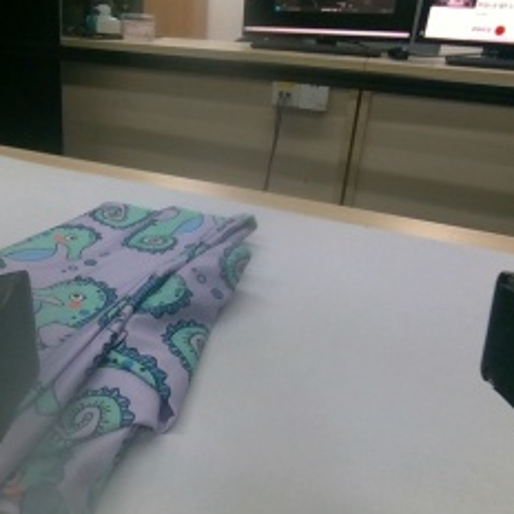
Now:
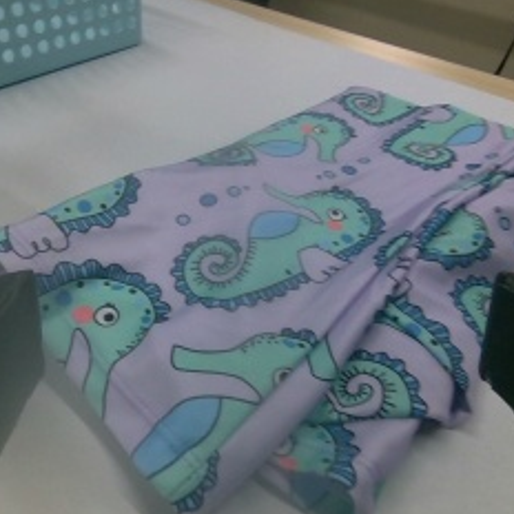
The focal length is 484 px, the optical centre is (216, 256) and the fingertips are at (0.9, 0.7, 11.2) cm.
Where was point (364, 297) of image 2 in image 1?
[86, 349]
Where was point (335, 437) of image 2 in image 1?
[61, 459]
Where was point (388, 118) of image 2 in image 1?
[131, 222]
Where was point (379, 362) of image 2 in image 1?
[101, 394]
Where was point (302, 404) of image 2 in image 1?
[30, 438]
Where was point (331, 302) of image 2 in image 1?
[59, 358]
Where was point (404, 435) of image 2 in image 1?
[113, 443]
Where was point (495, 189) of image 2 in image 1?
[197, 257]
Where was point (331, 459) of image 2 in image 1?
[56, 477]
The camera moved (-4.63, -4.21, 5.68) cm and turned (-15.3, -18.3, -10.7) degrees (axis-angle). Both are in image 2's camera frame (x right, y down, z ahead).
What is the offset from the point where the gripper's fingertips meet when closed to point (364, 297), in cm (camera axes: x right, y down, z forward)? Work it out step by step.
Same point in image 1: (86, 349)
Lens distortion: small
Corrected for the turn = (86, 349) rotated by (15.3, 18.3, 10.7) degrees = (242, 207)
Shift in x = 242 - 364 = -122 px
Pixels from centre = 242 - 216 = 26 px
Depth = (focal length * move right - pixels from centre * move ahead) / shift = (484 * (-4.63) - 26 * 5.68) / (-122) = (-2240.92 - 147.68) / (-122) = -2388.6 / (-122) = 19.6 cm
Right of the camera = (x - centre x) * depth / focal length = (364 - 216) * 19.6 / 484 = 6.0 cm
Down from the camera = (y - centre y) * depth / focal length = (297 - 256) * 19.6 / 484 = 1.7 cm
Offset = (right, down, depth) - fingertips = (6.0, 1.7, 19.6) - (0.9, 0.7, 11.2) = (5.1, 1.0, 8.4) cm
Between the fingers? no
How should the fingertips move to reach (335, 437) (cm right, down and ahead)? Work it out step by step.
Same point in image 1: (61, 459)
Lens distortion: small
Corrected for the turn = (61, 459) rotated by (15.3, 18.3, 10.7) degrees = (206, 298)
Shift in y = 298 - 437 = -139 px
Pixels from centre = 298 - 256 = 42 px
Depth = (focal length * move down - pixels from centre * move ahead) / shift = (484 * (-4.21) - 42 * 5.68) / (-139) = (-2037.64 - 238.56) / (-139) = -2276.2 / (-139) = 16.4 cm
Right of the camera = (x - centre x) * depth / focal length = (335 - 216) * 16.4 / 484 = 4.0 cm
Down from the camera = (y - centre y) * depth / focal length = (437 - 256) * 16.4 / 484 = 6.1 cm
Offset = (right, down, depth) - fingertips = (4.0, 6.1, 16.4) - (0.9, 0.7, 11.2) = (3.1, 5.4, 5.2) cm
Between the fingers? no
